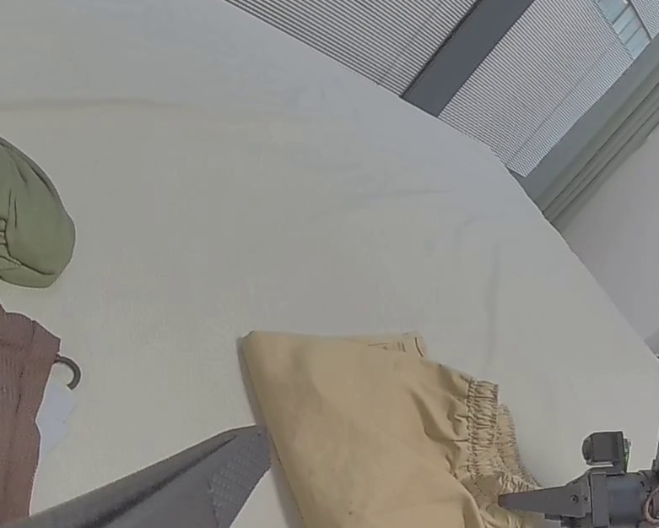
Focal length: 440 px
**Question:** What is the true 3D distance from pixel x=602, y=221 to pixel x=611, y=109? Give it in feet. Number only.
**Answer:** 2.1

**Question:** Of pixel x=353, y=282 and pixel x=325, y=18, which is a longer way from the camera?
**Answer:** pixel x=325, y=18

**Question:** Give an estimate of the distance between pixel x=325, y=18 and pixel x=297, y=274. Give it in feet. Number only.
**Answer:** 3.6

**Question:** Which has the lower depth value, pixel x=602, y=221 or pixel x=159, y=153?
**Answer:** pixel x=159, y=153

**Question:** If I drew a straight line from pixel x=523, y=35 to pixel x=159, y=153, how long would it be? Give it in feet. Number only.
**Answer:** 4.7

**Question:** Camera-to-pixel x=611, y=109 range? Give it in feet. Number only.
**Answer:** 5.1

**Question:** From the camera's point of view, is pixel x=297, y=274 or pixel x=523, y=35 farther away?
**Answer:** pixel x=523, y=35

